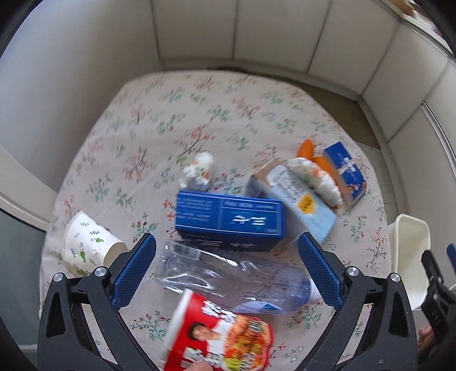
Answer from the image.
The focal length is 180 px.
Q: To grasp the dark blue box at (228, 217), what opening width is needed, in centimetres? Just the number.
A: 5.1
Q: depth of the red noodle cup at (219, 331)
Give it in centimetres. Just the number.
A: 10.0
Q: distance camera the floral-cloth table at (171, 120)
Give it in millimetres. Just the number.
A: 272
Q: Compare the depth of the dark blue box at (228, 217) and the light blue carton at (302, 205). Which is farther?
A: light blue carton
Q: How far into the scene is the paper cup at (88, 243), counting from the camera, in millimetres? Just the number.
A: 144
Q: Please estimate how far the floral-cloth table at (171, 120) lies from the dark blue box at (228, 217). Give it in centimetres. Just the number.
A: 20.1
